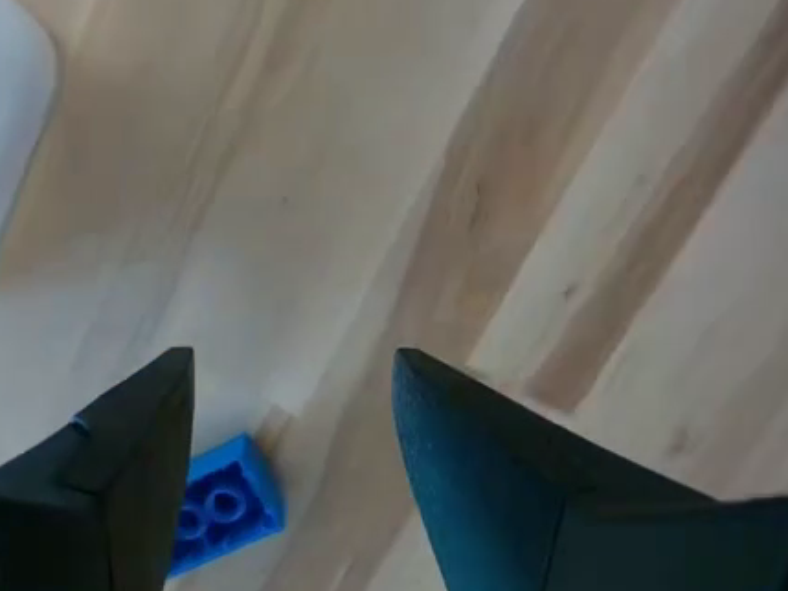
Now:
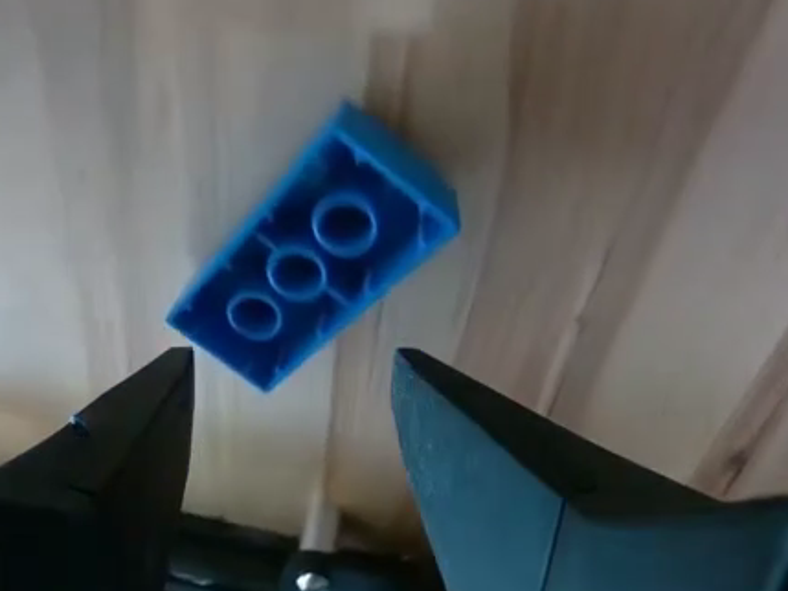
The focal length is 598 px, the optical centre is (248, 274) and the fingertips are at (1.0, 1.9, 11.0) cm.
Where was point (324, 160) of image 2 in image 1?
[227, 469]
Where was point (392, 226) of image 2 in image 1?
[249, 513]
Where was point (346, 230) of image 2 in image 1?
[224, 507]
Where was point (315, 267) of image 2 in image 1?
[200, 522]
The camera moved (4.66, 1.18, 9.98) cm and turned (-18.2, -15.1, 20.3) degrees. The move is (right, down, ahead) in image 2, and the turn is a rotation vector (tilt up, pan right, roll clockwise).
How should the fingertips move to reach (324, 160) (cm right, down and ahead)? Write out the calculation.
Same point in image 1: (227, 469)
Lens distortion: small
Corrected for the turn = (227, 469) rotated by (18.2, 15.1, -20.3) degrees = (418, 246)
Shift in x = 418 - 324 = 94 px
Pixels from centre = 418 - 248 = 170 px
Depth = (focal length * move right - pixels from centre * move ahead) / shift = (598 * 4.66 - 170 * 9.98) / 94 = (2786.68 - 1696.6) / 94 = 1090.08 / 94 = 11.6 cm
Right of the camera = (x - centre x) * depth / focal length = (324 - 248) * 11.6 / 598 = 1.5 cm
Down from the camera = (y - centre y) * depth / focal length = (160 - 274) * 11.6 / 598 = -2.2 cm
Offset = (right, down, depth) - fingertips = (1.5, -2.2, 11.6) - (1.0, 1.9, 11.0) = (0.5, -4.1, 0.6) cm
If I closed now, would that point be between the fingertips? no
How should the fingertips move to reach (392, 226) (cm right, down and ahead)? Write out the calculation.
Same point in image 1: (249, 513)
Lens distortion: small
Corrected for the turn = (249, 513) rotated by (18.2, 15.1, -20.3) degrees = (452, 278)
Shift in x = 452 - 392 = 60 px
Pixels from centre = 452 - 248 = 204 px
Depth = (focal length * move right - pixels from centre * move ahead) / shift = (598 * 4.66 - 204 * 9.98) / 60 = (2786.68 - 2035.92) / 60 = 750.76 / 60 = 12.5 cm
Right of the camera = (x - centre x) * depth / focal length = (392 - 248) * 12.5 / 598 = 3.0 cm
Down from the camera = (y - centre y) * depth / focal length = (226 - 274) * 12.5 / 598 = -1.0 cm
Offset = (right, down, depth) - fingertips = (3.0, -1.0, 12.5) - (1.0, 1.9, 11.0) = (2.0, -2.9, 1.5) cm
If I closed now, would that point be between the fingertips? no
